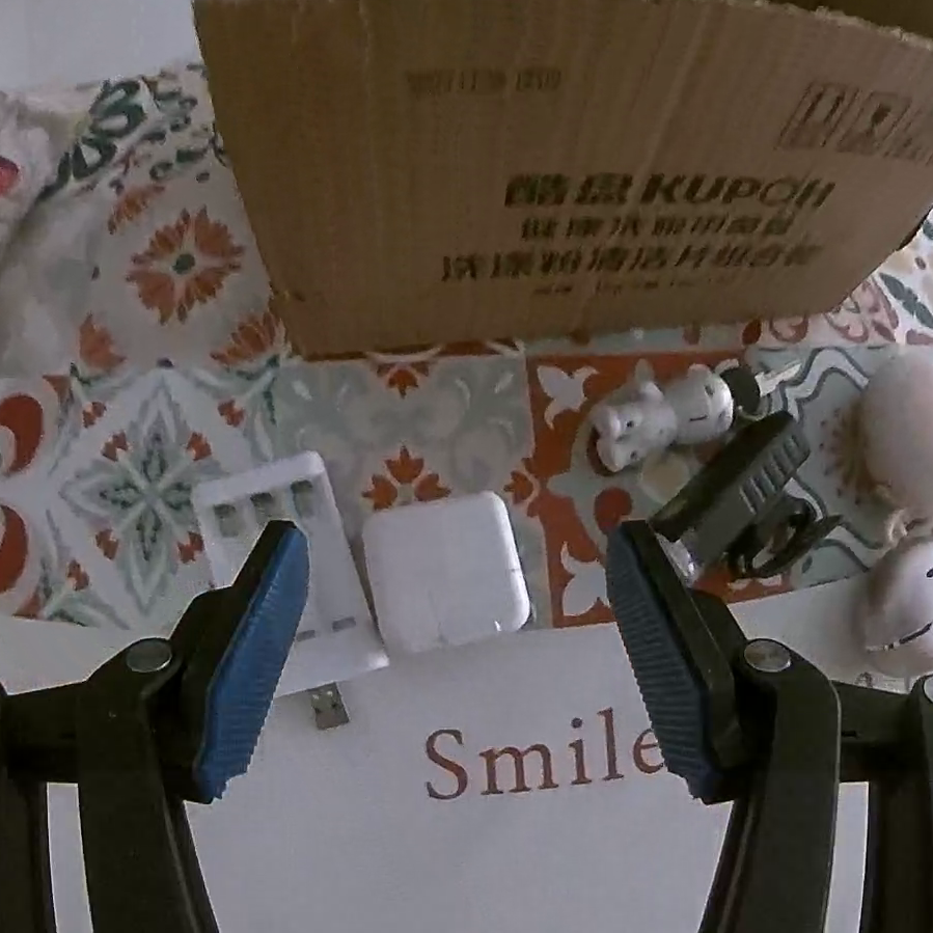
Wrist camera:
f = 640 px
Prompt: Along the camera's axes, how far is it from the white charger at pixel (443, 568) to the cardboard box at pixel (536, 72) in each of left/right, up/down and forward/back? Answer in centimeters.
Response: right by 2.0 / up by 11.8 / back by 5.7

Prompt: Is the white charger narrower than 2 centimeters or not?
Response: No

